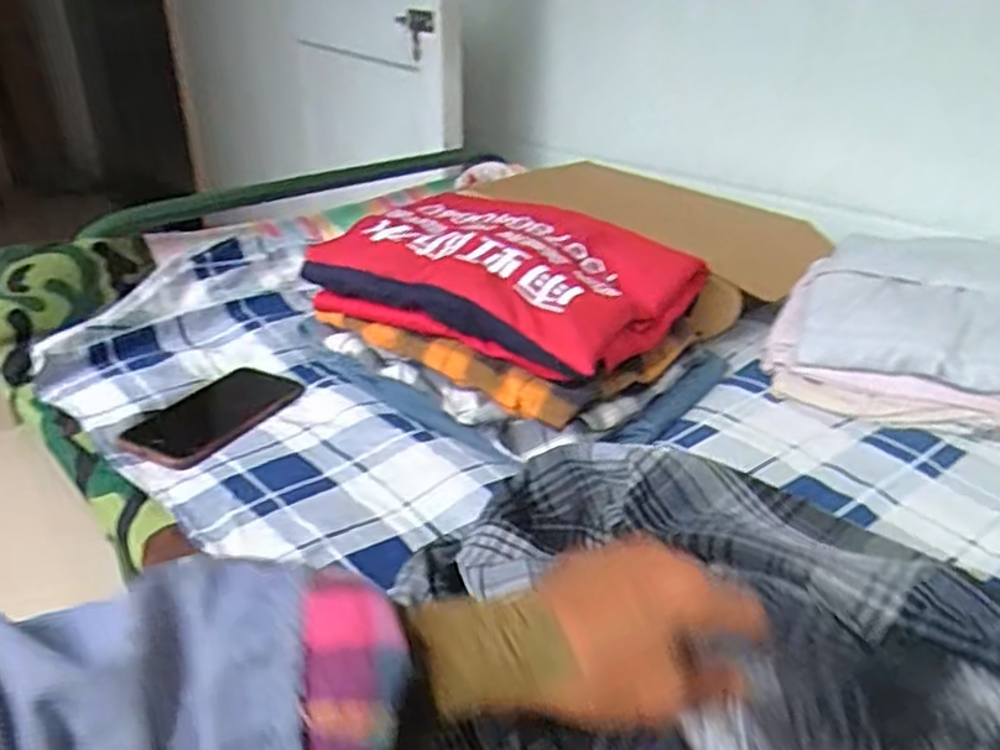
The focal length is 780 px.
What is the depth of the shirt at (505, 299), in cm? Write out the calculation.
Opposite edges: (349, 228), (670, 330)
Physical span ≈ 33.3 cm
Span in the image = √((670 − 349)² + (330 − 228)²) = 337 px
Depth = focal length × physical span ÷ span in the image = 780 × 33.3 ÷ 337 = 77.1 cm
